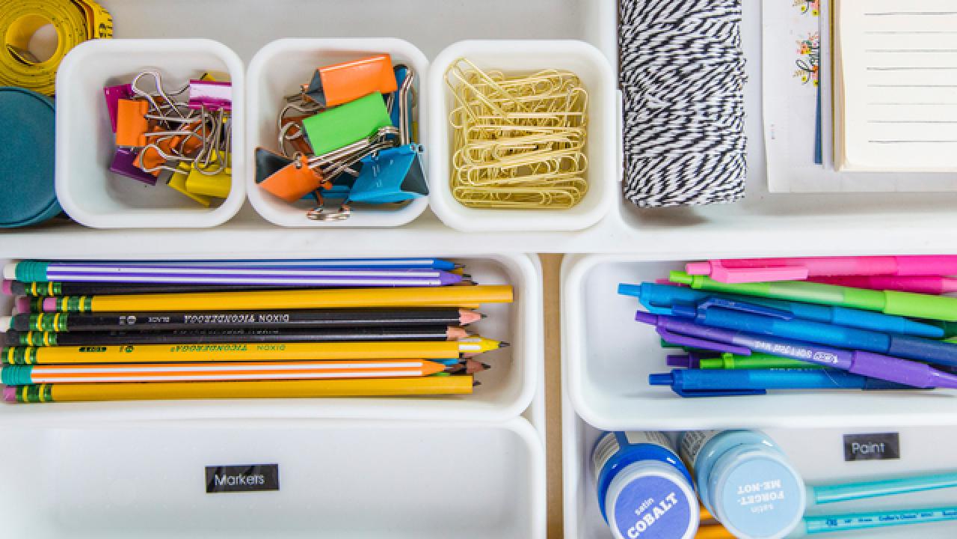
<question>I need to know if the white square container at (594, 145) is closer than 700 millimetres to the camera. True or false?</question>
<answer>true</answer>
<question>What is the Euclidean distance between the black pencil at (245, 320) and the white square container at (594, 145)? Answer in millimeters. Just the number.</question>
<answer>155</answer>
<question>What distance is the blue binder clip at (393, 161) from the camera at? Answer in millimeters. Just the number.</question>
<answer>284</answer>
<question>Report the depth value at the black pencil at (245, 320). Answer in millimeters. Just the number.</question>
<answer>311</answer>
